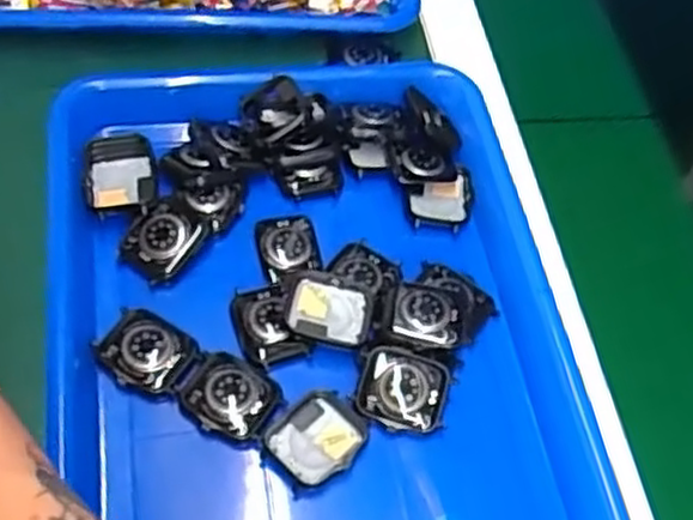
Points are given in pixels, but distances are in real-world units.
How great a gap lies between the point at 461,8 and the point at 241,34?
0.713 feet

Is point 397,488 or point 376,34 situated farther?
point 376,34

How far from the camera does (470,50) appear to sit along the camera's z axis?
27.68 inches

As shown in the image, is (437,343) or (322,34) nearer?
(437,343)

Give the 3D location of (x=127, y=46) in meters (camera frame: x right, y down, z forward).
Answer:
(-0.138, -0.134, 0.538)

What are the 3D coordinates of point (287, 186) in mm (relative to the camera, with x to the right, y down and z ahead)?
(-33, -41, 479)

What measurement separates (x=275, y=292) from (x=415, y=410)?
93mm

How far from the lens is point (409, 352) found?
41.6 cm

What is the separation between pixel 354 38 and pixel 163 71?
4.86 inches

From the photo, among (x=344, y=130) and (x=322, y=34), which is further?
(x=322, y=34)

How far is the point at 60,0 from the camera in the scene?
523 millimetres

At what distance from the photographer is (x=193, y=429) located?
40.1cm

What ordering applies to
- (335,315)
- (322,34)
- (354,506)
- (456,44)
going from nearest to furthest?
(354,506)
(335,315)
(322,34)
(456,44)

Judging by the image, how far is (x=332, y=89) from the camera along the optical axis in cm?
50.5

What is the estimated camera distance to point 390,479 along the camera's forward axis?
39.8cm

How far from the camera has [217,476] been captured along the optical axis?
39.0 cm

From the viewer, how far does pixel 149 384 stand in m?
0.407

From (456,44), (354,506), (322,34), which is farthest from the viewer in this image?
(456,44)

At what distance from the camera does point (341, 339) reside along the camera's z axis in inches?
16.68

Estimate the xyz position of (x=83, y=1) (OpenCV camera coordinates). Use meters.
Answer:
(-0.162, -0.159, 0.526)

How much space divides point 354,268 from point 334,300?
0.070 ft

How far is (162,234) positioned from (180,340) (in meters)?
0.059

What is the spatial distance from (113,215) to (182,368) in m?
0.093
